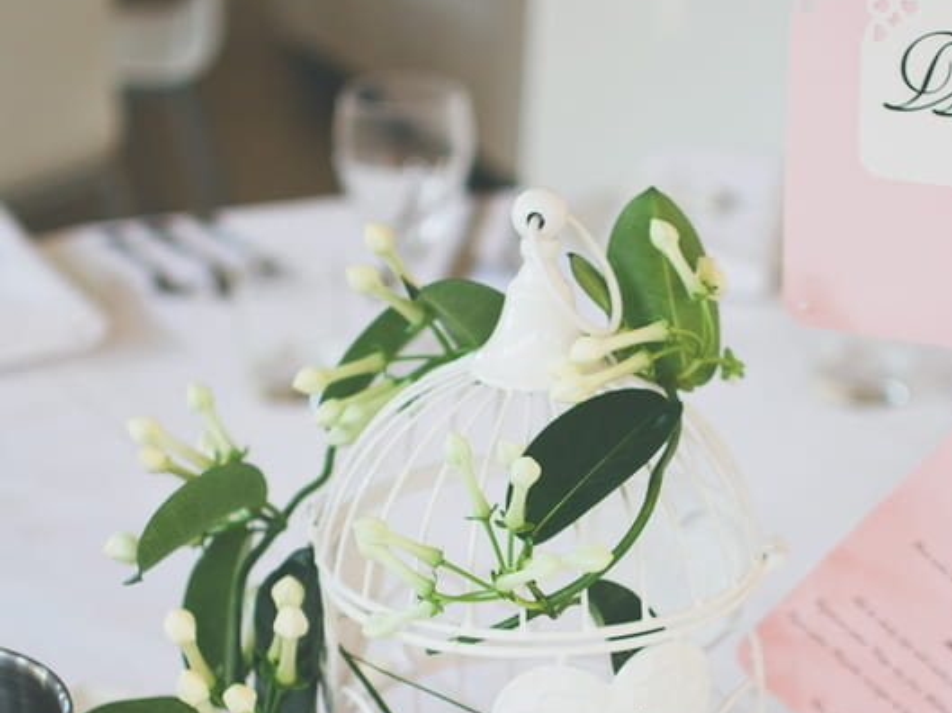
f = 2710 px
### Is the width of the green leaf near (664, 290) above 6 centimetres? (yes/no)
no

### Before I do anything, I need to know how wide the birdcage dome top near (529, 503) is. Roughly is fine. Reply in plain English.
roughly 14 centimetres

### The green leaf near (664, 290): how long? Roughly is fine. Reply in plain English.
Estimated 6 centimetres.

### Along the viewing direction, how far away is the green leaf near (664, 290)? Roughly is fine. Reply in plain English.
It's 87 centimetres away.

